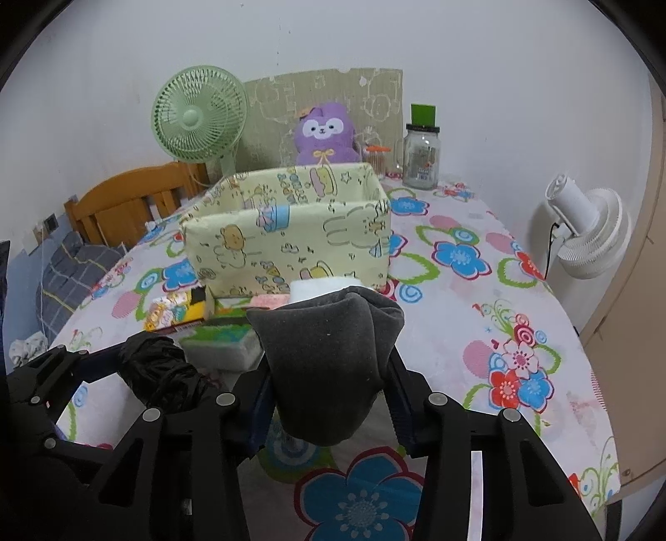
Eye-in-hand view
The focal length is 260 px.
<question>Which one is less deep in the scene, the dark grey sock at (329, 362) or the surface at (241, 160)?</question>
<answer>dark grey sock at (329, 362)</answer>
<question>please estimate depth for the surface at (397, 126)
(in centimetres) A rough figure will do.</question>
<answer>53</answer>
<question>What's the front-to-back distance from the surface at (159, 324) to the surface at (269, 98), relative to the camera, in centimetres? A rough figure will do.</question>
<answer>31</answer>
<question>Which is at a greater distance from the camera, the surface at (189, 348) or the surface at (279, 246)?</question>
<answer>surface at (279, 246)</answer>
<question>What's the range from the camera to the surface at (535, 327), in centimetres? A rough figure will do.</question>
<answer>20</answer>
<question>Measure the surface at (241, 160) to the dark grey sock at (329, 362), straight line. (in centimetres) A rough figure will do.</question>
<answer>71</answer>
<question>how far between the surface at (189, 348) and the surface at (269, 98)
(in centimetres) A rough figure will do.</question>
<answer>64</answer>
